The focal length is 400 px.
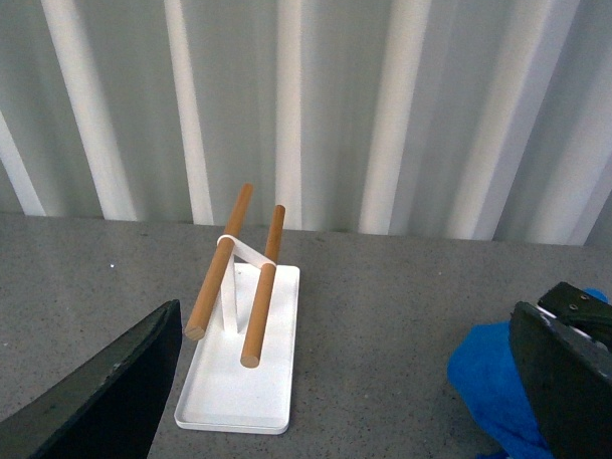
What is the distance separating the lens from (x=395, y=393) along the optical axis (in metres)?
0.418

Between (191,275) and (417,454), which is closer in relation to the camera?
(417,454)

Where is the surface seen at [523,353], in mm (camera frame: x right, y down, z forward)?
(51, 29, 94)

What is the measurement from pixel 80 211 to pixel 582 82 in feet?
2.765

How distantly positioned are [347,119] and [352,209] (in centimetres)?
16.2

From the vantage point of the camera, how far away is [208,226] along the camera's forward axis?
686 millimetres

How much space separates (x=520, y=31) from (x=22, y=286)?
74.0cm

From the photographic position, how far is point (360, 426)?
0.384 metres

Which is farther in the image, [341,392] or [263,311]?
[341,392]

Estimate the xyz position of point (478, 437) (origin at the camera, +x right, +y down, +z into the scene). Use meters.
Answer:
(0.165, 0.199, 0.378)

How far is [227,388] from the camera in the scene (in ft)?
1.348

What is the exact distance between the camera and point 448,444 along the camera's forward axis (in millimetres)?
371

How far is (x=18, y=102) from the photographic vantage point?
1.952ft

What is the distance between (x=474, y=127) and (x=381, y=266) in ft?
0.848

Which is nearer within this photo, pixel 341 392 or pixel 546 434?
pixel 546 434

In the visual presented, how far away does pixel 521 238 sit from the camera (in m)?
0.722

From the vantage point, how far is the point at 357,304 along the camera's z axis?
1.748 feet

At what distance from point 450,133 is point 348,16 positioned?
0.781ft

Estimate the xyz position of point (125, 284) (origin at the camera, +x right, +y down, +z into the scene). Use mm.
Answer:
(-248, 76, 547)

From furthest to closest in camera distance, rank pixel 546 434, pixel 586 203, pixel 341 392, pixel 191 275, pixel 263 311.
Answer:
pixel 586 203, pixel 191 275, pixel 341 392, pixel 263 311, pixel 546 434

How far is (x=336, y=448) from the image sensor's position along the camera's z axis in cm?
36.3

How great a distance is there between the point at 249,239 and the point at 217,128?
18.5cm

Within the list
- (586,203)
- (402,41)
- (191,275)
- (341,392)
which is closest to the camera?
(341,392)
